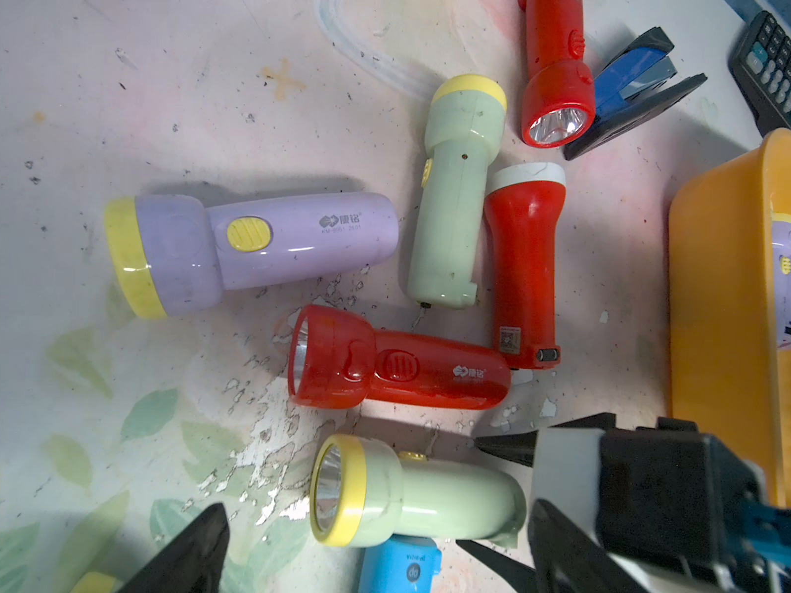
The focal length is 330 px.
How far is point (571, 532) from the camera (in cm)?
7.7
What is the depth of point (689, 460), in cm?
12.8
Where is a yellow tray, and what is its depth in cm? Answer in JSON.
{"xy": [756, 384], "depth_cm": 23.5}
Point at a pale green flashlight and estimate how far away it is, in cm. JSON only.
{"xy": [469, 104], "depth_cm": 18.4}
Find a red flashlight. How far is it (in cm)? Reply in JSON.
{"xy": [558, 105], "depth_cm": 21.9}
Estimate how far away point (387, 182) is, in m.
0.21
